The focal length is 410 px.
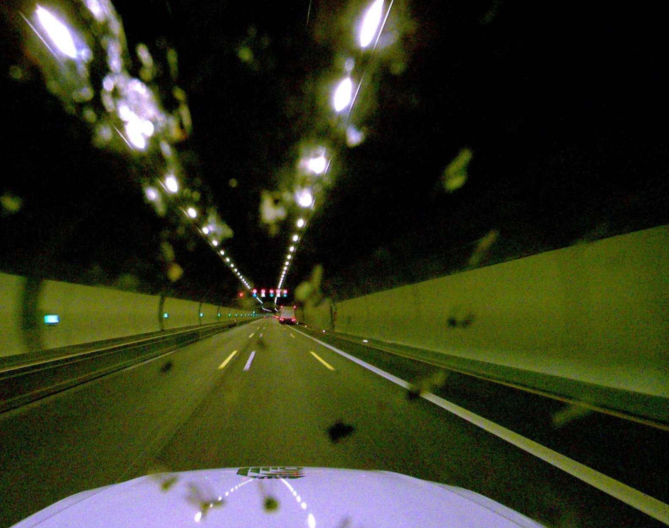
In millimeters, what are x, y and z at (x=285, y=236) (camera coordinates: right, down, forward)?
(-4083, -2162, 32521)

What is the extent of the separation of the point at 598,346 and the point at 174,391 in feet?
29.5

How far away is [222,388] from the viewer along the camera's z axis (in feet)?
25.9

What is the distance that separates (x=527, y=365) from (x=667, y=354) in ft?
12.2

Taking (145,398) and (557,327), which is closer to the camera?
(145,398)

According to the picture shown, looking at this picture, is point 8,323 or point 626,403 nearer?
point 626,403

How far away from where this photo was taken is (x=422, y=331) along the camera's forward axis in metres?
19.3

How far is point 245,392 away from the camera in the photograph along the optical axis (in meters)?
7.60

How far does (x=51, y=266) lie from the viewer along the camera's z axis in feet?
51.2

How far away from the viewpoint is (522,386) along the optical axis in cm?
909

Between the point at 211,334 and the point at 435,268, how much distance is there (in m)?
17.8

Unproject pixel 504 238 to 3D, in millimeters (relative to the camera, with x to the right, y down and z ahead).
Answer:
(4540, -634, 12441)

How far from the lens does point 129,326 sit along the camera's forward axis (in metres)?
25.8

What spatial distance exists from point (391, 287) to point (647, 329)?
15.3 metres

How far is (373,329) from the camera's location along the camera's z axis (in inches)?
1103

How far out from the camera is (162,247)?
85.7ft

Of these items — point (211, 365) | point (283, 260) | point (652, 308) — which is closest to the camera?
point (652, 308)

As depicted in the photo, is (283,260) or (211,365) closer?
(211,365)

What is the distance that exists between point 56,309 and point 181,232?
1058 cm

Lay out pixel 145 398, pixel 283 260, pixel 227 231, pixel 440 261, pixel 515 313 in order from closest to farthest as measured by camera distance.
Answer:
pixel 145 398 < pixel 515 313 < pixel 440 261 < pixel 227 231 < pixel 283 260

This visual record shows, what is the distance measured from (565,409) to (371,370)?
17.7ft

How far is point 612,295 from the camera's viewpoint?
9.47m

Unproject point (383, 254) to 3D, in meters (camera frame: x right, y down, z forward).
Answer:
(2.31, -0.41, 22.02)
